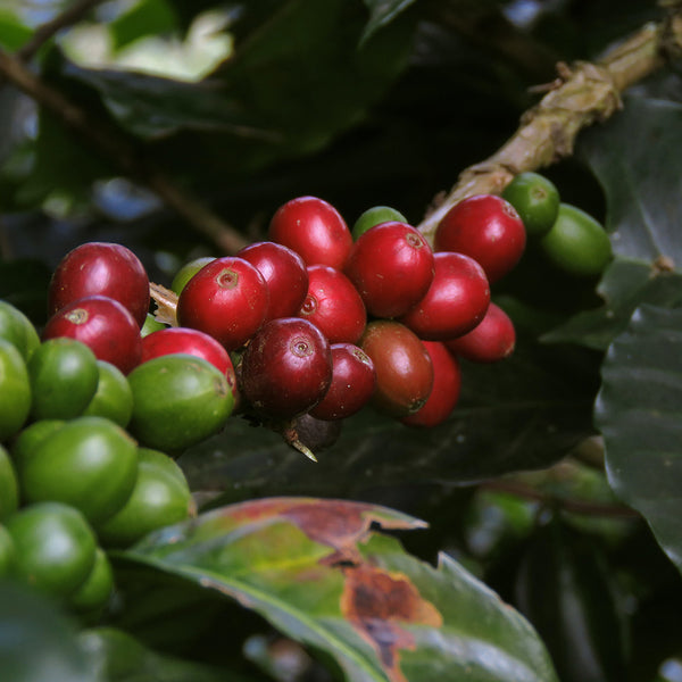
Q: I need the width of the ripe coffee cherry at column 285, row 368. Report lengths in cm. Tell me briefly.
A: 1.2 cm, roughly.
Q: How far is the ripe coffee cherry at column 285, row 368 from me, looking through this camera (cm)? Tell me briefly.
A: 17.0 cm or so.
